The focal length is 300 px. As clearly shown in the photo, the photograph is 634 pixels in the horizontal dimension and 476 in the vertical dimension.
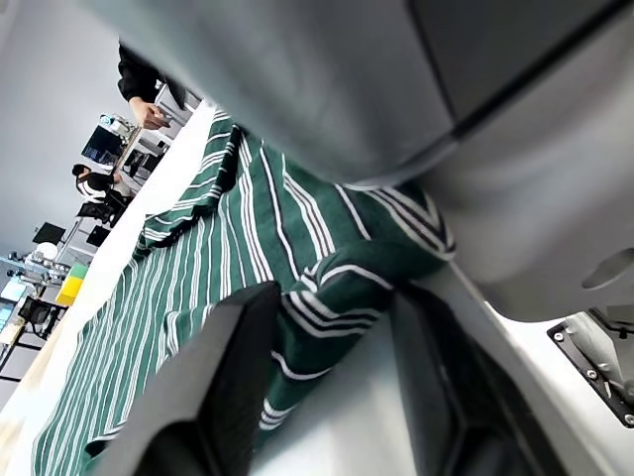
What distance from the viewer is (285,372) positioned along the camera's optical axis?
0.095 m

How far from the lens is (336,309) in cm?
8.8

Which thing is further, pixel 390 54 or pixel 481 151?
pixel 481 151

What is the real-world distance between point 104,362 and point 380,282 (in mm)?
308

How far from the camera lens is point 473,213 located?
9.2 centimetres

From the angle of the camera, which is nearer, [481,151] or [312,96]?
[312,96]

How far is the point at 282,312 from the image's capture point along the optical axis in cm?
8.9

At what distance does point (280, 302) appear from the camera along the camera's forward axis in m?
0.088

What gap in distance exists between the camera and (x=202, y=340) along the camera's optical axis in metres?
0.067

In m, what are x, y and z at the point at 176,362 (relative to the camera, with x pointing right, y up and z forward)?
(-0.030, -0.022, 0.063)

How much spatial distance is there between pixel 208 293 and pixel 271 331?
0.376 feet

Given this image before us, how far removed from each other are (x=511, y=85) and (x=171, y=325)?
0.184m

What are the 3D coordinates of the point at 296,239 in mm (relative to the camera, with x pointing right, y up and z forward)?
(-12, 8, 133)

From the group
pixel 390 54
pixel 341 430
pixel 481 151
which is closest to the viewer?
pixel 390 54

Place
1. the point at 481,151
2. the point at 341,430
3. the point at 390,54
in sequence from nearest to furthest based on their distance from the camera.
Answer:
the point at 390,54, the point at 481,151, the point at 341,430

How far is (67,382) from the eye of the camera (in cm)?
33.3

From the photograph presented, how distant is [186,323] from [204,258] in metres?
0.069

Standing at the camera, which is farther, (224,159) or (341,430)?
(224,159)

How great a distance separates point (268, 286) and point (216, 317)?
1.8 centimetres

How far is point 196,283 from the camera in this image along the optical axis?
0.691 feet

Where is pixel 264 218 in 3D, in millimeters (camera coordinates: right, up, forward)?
(-33, 22, 169)

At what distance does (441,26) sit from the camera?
4.6cm

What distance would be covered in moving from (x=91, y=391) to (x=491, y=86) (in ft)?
1.146
